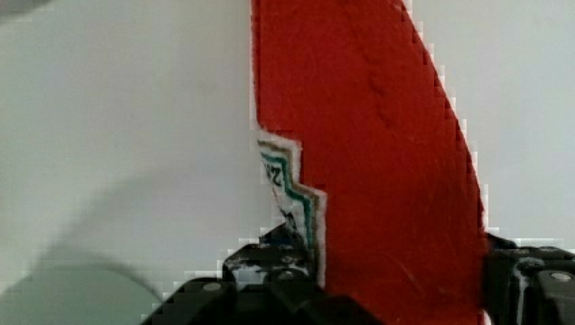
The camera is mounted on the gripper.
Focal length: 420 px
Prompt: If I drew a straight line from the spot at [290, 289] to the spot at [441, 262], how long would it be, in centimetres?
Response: 6.0 centimetres

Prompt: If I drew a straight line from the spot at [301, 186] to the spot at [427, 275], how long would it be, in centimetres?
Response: 5.0 centimetres

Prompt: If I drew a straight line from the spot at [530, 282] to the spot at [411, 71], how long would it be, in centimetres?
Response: 7.2 centimetres

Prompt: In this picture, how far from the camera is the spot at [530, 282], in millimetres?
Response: 114 millimetres

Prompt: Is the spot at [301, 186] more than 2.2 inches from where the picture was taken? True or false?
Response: True

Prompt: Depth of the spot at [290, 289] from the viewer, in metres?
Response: 0.102 metres

